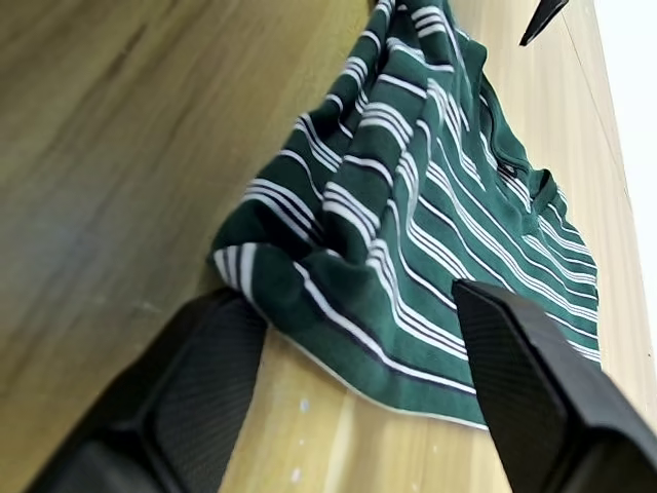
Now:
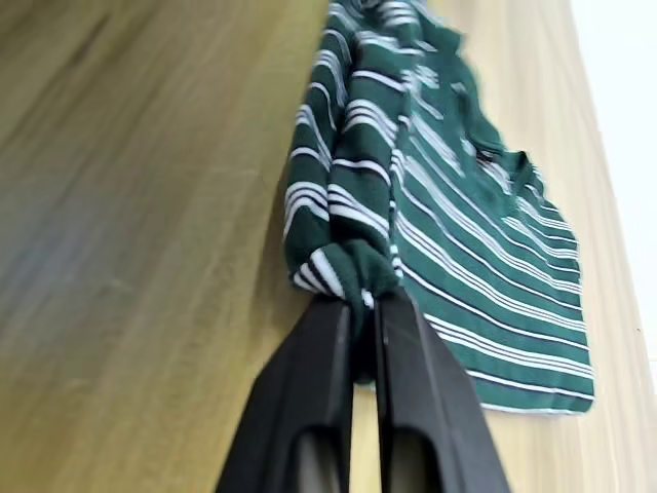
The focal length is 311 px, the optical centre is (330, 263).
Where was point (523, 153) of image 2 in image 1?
[546, 171]
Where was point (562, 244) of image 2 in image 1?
[580, 269]
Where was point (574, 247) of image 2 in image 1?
[593, 272]
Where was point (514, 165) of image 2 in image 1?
[537, 183]
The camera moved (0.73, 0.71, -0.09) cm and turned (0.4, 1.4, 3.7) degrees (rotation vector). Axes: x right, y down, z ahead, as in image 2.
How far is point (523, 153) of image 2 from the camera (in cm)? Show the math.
Match in image 1: (546, 171)
Lens distortion: small
Without the rotation = (546, 171) rotated by (-0.4, -1.4, -3.7) degrees = (528, 162)
Parallax in y = 162 − 153 = 9 px, too small to triangulate
Depth ≈ 30.2 cm
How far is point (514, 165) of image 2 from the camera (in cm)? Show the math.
Match in image 1: (537, 183)
Lens distortion: small
Without the rotation = (537, 183) rotated by (-0.4, -1.4, -3.7) degrees = (520, 174)
Parallax in y = 174 − 165 = 9 px, too small to triangulate
Depth ≈ 28.9 cm
